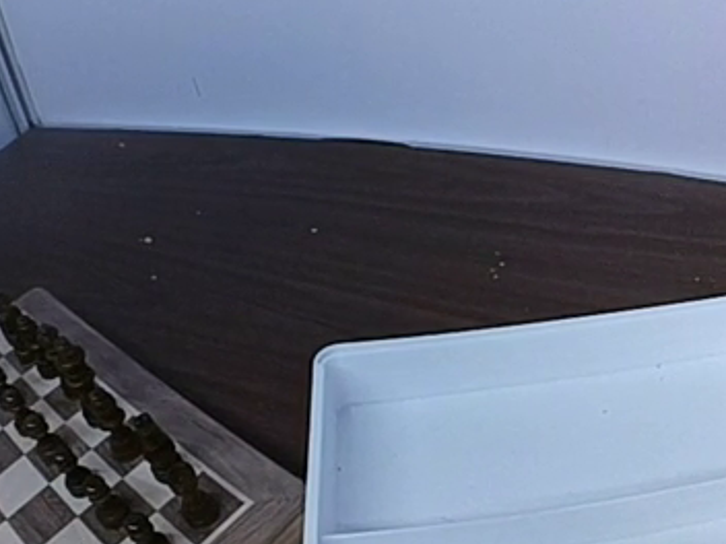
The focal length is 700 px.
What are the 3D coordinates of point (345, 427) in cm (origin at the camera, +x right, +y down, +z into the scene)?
(-0.9, 8.0, 35.5)

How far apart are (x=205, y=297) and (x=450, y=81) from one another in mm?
275

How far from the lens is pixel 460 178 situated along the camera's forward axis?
0.54m

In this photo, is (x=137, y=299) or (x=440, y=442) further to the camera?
(x=137, y=299)

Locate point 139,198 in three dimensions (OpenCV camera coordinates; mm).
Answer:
(-199, -65, 601)

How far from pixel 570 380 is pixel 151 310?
0.28 meters

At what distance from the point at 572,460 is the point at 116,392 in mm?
244

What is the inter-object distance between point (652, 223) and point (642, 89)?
120 millimetres

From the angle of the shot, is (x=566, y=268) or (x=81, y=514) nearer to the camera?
(x=81, y=514)

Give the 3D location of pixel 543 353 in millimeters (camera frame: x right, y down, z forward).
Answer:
(91, 41, 346)

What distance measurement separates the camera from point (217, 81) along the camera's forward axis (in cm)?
68.1

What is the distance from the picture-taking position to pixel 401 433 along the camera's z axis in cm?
34.7

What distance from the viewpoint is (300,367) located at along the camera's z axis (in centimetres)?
40.2

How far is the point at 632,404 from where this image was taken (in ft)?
1.10

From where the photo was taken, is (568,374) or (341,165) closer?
(568,374)

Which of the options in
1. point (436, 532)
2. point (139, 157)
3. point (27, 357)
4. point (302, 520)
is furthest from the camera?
point (139, 157)

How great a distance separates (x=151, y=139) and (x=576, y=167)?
1.416 feet

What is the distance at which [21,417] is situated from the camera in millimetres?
344

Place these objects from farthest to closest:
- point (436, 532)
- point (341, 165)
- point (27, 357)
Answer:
point (341, 165) > point (27, 357) > point (436, 532)

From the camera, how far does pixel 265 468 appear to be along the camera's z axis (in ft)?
1.04

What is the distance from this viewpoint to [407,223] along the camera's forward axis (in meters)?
0.50

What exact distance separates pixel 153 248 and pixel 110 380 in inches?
6.86

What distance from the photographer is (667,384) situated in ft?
1.11
